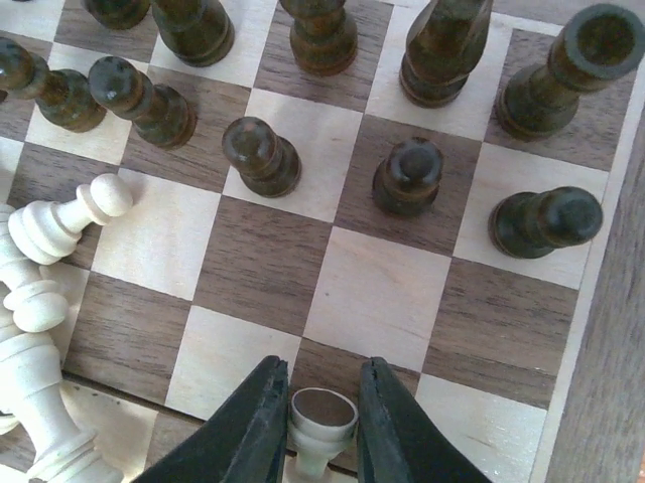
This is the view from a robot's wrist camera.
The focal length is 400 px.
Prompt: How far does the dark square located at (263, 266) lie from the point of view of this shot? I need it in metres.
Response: approx. 0.10 m

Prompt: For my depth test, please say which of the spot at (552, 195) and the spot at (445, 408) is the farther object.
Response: the spot at (445, 408)

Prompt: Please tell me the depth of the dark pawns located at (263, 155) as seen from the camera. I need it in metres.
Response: approx. 0.08 m

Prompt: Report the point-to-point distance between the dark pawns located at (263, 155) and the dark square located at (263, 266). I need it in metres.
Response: approx. 0.03 m

